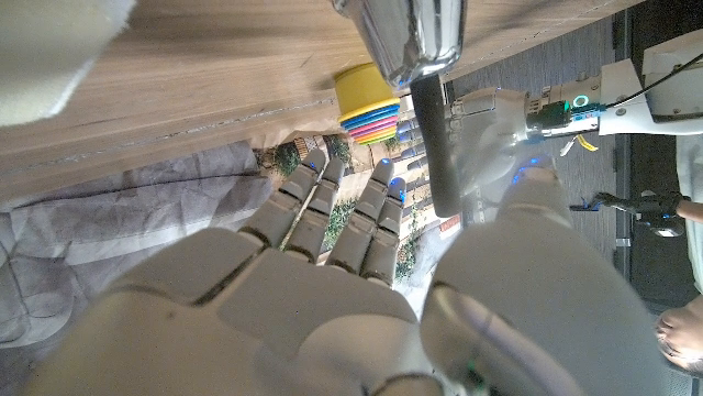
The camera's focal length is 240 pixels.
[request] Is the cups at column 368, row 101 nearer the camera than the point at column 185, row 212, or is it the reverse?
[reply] cups at column 368, row 101
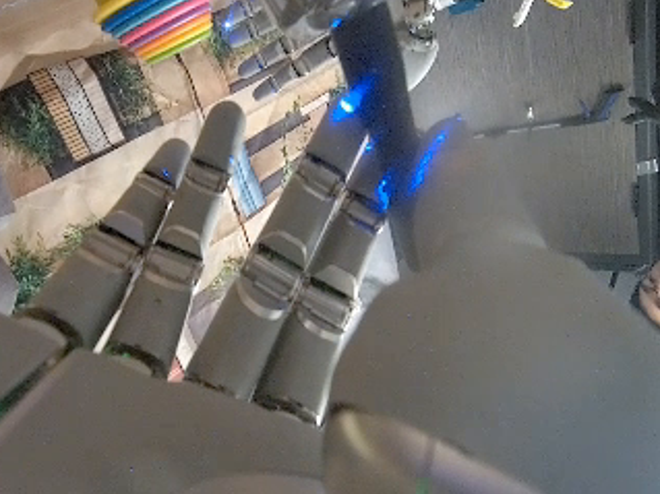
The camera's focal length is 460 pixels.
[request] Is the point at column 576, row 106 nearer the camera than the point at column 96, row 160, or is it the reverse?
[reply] point at column 96, row 160
